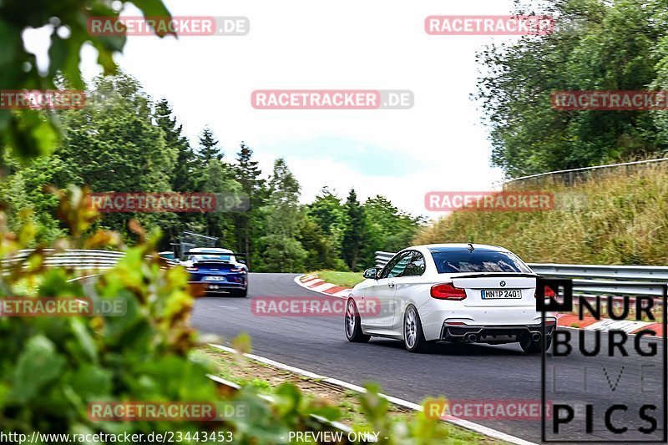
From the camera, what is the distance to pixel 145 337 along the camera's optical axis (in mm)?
1711

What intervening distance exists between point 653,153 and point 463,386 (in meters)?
25.9

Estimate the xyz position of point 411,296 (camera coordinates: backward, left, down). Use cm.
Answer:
(-1166, -107, 103)

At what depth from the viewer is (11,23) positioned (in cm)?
162

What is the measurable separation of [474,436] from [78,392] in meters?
5.15

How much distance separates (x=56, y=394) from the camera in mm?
1556

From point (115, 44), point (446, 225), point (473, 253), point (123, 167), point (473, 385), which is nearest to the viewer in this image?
point (115, 44)

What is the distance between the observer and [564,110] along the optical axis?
35750 millimetres

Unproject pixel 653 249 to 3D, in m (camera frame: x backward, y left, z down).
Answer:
(-21.48, -8.13, 0.68)

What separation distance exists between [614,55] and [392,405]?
94.1 feet

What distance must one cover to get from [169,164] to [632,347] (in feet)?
230

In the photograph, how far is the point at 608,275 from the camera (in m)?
17.6

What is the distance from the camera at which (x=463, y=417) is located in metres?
7.11

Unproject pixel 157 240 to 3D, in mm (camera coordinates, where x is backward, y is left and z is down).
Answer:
(-1844, 386, 40)

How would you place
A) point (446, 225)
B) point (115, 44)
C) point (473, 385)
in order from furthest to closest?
point (446, 225) > point (473, 385) > point (115, 44)

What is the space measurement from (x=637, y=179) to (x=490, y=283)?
1573cm

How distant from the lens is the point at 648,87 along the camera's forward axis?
31359 mm

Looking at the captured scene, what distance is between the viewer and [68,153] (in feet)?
220

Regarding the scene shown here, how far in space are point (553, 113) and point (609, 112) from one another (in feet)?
9.81

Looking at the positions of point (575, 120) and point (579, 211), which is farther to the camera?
point (575, 120)

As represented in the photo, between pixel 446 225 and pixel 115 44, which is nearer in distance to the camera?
pixel 115 44

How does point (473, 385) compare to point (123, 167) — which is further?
point (123, 167)

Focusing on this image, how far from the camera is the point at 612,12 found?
33062 mm
